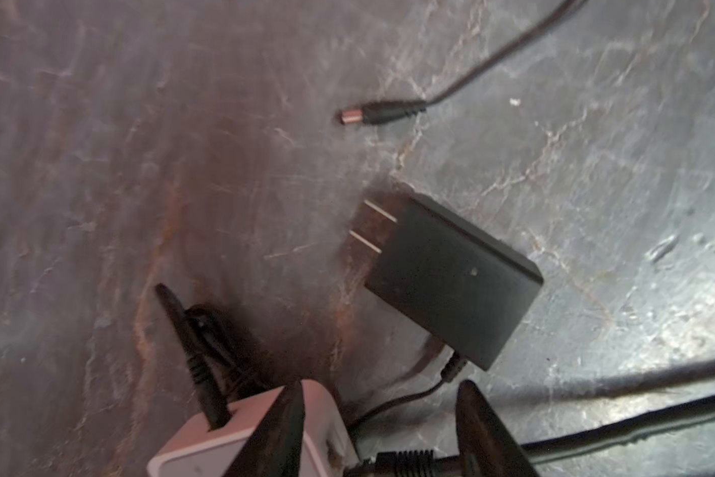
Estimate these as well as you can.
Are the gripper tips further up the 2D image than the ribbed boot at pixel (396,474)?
yes

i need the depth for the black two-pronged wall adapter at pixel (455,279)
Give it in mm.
111

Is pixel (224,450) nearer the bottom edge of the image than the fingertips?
yes

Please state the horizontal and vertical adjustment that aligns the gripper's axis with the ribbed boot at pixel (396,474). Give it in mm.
right by 7; down by 46

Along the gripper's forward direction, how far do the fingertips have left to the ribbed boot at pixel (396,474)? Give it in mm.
7

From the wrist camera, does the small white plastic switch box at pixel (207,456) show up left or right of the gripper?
left

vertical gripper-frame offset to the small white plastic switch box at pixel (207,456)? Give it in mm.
down by 46

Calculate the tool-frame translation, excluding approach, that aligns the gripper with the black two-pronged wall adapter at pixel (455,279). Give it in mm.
right by 26; up by 18

